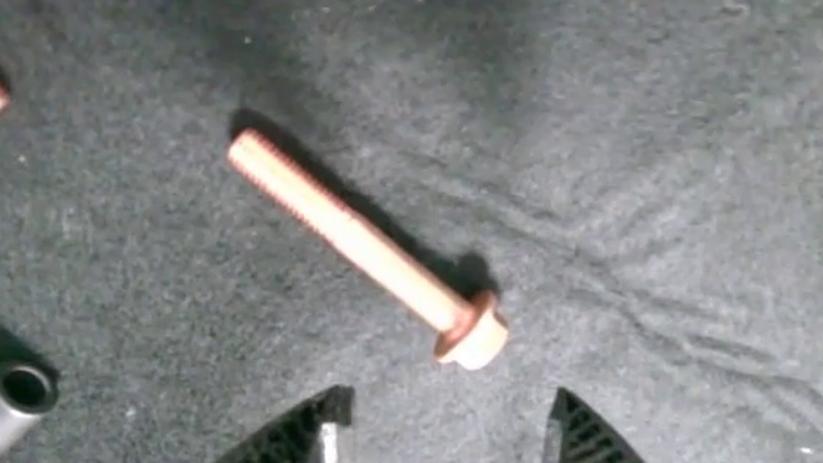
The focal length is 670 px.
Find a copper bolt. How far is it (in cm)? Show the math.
Position in the image: (365, 247)
Endpoints: (256, 129), (496, 355)
Apparent span = √((496 − 256)² + (355 − 129)²) = 330 px
Real span ≈ 7.9 cm
Depth = focal length × real span ÷ apparent span = 670 × 7.9 ÷ 330 = 16.0 cm
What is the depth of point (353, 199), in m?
0.159
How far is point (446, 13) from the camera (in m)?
0.139
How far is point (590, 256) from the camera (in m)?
0.164
